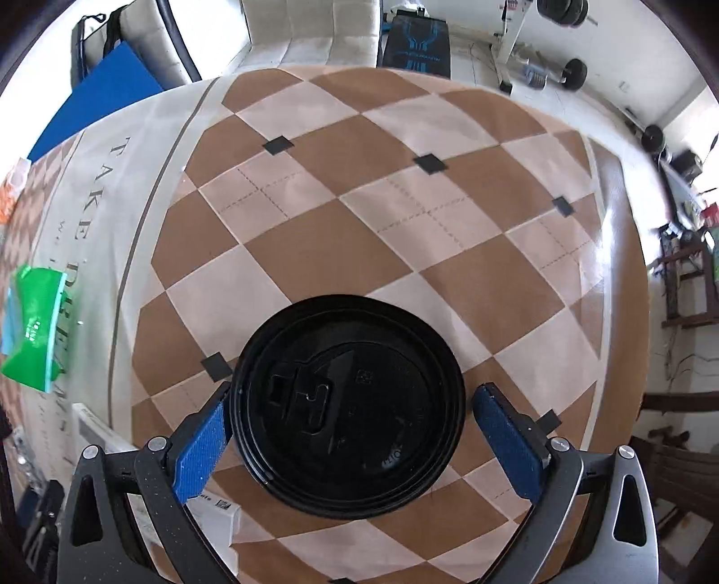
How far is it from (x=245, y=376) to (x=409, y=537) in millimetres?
112

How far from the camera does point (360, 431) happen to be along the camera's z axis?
0.105 m

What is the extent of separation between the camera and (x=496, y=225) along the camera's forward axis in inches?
5.06

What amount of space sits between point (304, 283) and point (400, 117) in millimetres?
117

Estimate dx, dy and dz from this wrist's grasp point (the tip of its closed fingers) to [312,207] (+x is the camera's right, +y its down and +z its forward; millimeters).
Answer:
(-23, -85, 3)

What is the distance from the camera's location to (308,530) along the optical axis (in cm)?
10.2

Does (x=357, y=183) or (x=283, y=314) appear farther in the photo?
(x=357, y=183)

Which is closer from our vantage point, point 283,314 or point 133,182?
point 283,314

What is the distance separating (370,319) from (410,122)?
4.82 inches

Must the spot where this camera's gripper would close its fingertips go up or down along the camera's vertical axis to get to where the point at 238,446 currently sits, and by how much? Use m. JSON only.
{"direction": "down", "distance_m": 0.022}

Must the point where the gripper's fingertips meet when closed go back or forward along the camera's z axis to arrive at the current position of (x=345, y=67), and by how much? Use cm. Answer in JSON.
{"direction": "forward", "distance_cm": 2.2}

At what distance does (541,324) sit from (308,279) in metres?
0.120

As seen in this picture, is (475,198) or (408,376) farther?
(475,198)

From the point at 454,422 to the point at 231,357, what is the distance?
0.105 m

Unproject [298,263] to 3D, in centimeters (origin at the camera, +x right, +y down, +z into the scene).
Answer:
(-2.8, -1.9, 12.8)

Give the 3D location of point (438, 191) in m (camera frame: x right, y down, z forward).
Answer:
(0.043, -0.060, 0.132)

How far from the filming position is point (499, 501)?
0.329 feet

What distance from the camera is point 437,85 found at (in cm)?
14.5

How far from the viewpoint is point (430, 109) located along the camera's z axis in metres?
0.141

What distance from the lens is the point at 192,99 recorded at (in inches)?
5.54

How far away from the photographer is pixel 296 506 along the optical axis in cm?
9.0

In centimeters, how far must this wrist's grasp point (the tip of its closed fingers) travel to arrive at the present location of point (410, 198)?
9.4

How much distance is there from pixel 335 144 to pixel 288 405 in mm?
138

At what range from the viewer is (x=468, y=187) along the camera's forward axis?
132 mm

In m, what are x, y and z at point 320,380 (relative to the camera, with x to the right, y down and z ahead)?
(-0.015, 0.031, 0.109)
